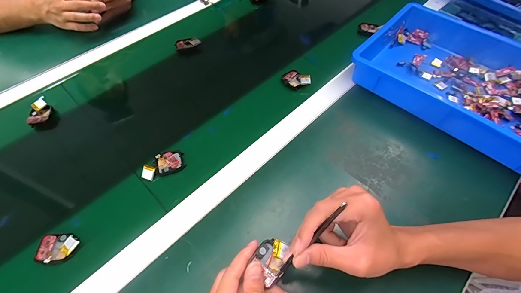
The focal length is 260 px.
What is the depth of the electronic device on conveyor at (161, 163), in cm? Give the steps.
Edge pixels: (141, 175), (183, 160)
True size ~ 7.4 cm
Size in the image = sqrt((183 - 141)**2 + (175 - 160)**2) = 45 px
Distance from the camera = focal length * true size / size in the image = 260 * 7.4 / 45 = 42.8 cm
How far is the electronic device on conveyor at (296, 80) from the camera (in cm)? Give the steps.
Edge pixels: (283, 74), (310, 84)
True size ~ 5.8 cm
Size in the image = sqrt((310 - 283)**2 + (84 - 74)**2) = 29 px
Distance from the camera = focal length * true size / size in the image = 260 * 5.8 / 29 = 52.0 cm
